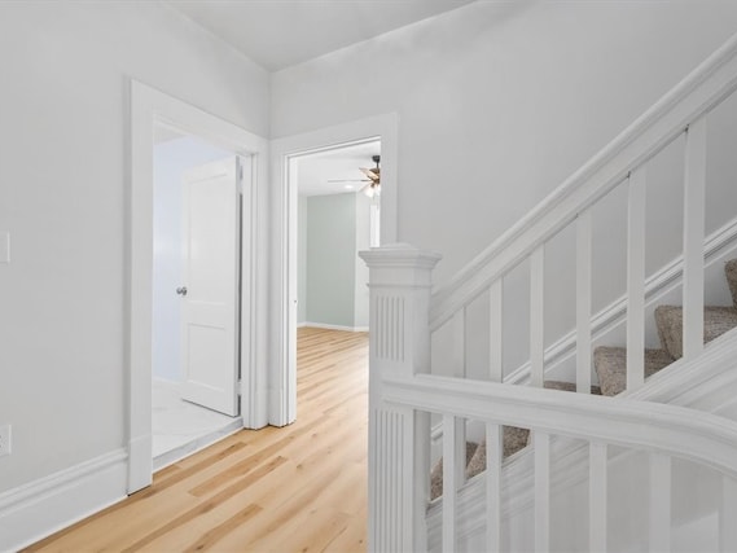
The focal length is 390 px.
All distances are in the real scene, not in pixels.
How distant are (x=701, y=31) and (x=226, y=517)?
2.96m

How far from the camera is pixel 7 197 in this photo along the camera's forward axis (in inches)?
59.0

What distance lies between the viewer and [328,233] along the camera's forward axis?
24.1ft

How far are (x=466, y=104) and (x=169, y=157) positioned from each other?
9.20 feet

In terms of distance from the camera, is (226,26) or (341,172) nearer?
(226,26)

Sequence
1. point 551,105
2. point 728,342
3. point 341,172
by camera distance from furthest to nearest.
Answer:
point 341,172, point 551,105, point 728,342

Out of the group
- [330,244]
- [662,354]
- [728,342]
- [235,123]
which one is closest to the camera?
[728,342]

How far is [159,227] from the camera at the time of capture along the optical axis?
3.61m

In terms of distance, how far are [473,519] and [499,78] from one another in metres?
1.98

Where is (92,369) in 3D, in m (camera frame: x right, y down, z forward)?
(-1.29, 0.44, 1.78)

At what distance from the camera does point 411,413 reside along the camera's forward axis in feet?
3.36

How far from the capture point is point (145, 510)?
1777mm

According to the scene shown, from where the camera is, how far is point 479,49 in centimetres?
207

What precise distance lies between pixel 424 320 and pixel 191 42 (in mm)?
2190

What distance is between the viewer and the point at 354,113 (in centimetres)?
242

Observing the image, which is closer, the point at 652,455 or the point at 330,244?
the point at 652,455

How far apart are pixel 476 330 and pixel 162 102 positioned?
207cm

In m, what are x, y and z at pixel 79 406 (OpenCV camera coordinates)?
(-1.32, 0.59, 1.73)

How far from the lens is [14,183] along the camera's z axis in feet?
4.98

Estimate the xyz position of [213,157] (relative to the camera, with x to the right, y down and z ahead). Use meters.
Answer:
(-1.32, -1.01, 3.25)

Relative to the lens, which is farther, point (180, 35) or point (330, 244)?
point (330, 244)

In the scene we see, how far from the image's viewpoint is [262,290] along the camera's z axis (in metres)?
2.71

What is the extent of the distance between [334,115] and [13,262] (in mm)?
1831
